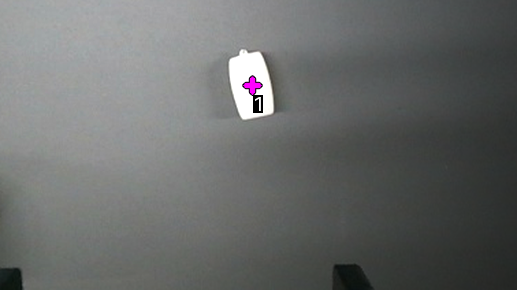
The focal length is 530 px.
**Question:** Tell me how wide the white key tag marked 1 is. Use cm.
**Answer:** 3.7 cm

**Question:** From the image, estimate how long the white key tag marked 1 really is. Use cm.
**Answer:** 6.7 cm

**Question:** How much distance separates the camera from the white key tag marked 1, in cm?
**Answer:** 51.4 cm

